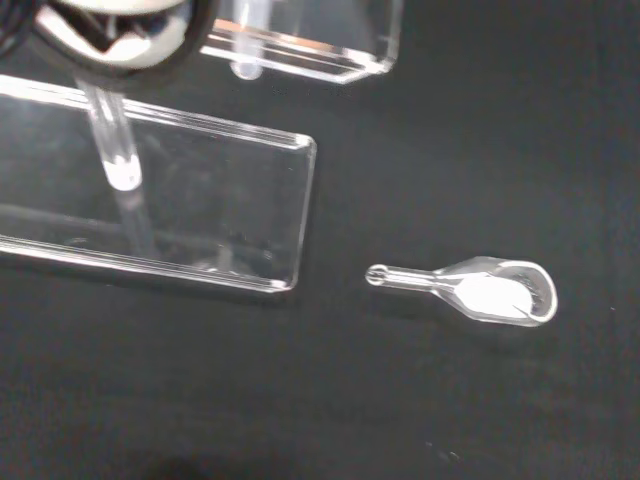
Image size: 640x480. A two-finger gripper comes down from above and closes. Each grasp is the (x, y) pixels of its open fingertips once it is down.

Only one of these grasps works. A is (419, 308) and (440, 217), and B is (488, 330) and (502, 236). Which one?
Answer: B

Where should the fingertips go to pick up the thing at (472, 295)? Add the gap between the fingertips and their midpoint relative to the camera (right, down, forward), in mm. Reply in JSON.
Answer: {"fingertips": [[485, 321], [498, 247]], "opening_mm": 46, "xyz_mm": [96, 24, 349]}

